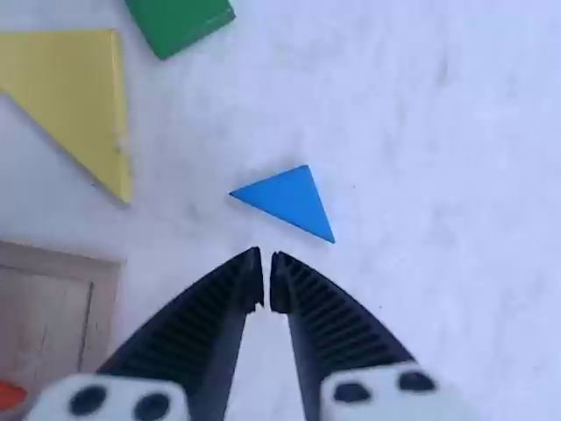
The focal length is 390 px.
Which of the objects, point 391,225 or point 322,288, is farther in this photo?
point 391,225

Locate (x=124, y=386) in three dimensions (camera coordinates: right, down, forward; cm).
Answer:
(-3.2, 3.3, 7.6)

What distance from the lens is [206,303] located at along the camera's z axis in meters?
0.11

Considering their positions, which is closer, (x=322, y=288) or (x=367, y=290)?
(x=322, y=288)

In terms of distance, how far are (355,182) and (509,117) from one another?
69mm

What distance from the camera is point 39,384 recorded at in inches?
6.81

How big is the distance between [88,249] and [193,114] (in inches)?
2.87

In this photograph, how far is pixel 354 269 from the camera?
169 millimetres

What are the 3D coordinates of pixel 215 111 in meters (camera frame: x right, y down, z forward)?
(-0.032, -0.042, 0.166)

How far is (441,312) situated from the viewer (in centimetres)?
17.0

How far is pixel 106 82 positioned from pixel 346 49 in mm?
98

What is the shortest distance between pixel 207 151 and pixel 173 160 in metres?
0.01

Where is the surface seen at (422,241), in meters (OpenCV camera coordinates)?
(0.056, 0.013, 0.168)

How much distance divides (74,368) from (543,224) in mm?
210

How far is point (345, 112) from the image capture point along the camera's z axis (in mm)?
166

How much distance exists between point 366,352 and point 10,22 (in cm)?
19.1

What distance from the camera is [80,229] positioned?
16.9 centimetres

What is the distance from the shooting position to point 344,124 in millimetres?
166

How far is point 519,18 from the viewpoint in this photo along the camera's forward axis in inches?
6.41

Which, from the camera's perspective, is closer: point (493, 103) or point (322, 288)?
point (322, 288)

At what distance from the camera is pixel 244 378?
17.3cm
